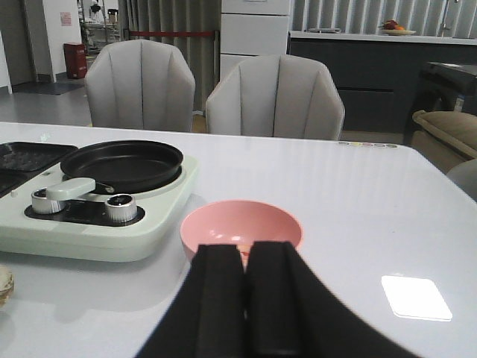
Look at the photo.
The gripper tips — how far from the pink bowl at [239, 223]? (Unit: m) Just the number.

0.325

